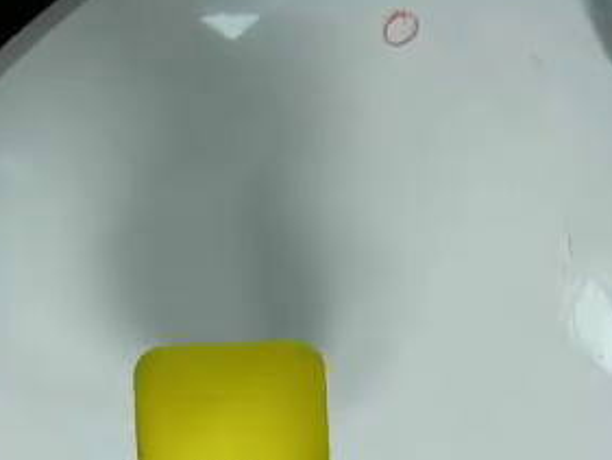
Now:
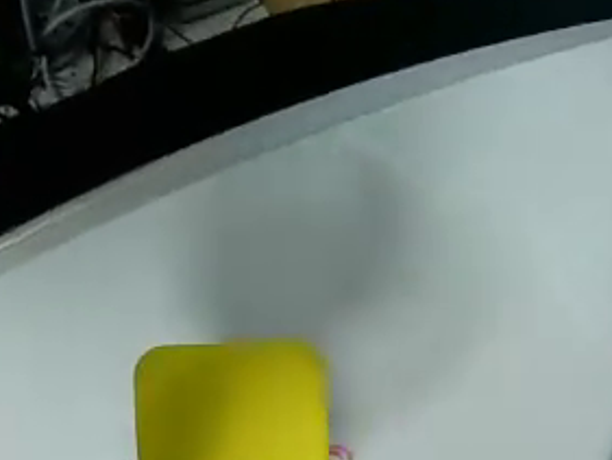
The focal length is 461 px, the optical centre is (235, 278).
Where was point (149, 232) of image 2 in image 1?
out of view
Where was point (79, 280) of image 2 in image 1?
out of view
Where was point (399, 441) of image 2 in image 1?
[437, 5]
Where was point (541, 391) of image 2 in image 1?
out of view
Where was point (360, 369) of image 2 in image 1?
out of view
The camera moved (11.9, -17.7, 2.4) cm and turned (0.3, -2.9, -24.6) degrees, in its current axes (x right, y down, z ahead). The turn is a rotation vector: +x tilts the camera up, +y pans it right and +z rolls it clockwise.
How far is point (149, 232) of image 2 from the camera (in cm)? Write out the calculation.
Same point in image 1: out of view, so can't triangulate
Estimated depth ≈ 20.4 cm
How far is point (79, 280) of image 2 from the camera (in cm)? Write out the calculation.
Same point in image 1: out of view, so can't triangulate
Estimated depth ≈ 19.9 cm
